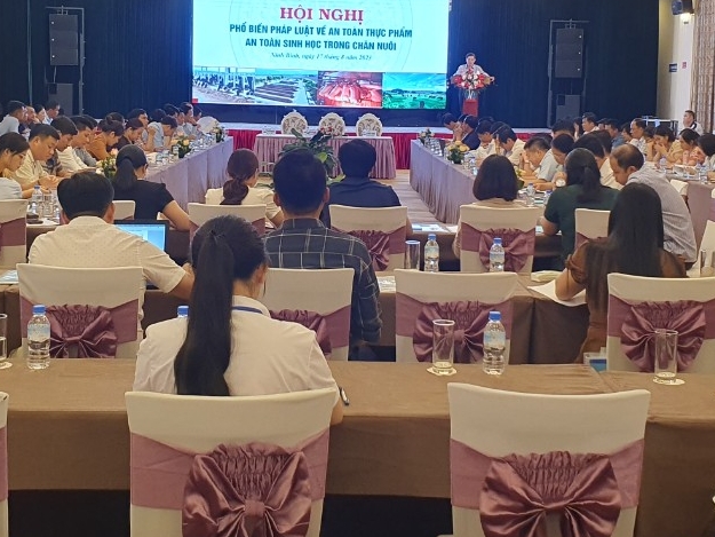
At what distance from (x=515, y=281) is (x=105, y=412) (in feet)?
5.44

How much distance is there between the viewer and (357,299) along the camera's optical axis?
3.87 meters

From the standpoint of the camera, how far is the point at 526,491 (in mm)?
2212

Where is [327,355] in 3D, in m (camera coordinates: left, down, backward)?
(0.10, 0.28, -3.86)

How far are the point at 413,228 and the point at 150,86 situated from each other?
13628 mm

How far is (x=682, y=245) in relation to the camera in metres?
6.04

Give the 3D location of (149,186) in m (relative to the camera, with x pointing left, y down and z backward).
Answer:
(1.14, -0.45, -6.57)

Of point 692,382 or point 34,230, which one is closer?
point 692,382

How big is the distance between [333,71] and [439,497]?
15.5 metres

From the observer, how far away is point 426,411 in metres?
2.70

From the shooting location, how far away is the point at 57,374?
3016 millimetres

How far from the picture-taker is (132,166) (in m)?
6.67

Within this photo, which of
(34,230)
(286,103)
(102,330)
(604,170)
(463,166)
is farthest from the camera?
(286,103)

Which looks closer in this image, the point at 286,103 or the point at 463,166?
the point at 463,166

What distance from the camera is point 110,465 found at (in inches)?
106

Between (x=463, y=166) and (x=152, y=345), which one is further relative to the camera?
(x=463, y=166)

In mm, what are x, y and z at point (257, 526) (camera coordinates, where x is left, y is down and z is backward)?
(183, 474, -2198)

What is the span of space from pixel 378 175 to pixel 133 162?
929 centimetres

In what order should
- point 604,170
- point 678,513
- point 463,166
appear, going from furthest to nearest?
point 463,166 → point 604,170 → point 678,513

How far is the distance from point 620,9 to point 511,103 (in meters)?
2.30

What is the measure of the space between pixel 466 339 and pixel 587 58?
16.2 meters

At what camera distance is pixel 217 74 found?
18.0m

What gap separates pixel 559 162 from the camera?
9187 millimetres
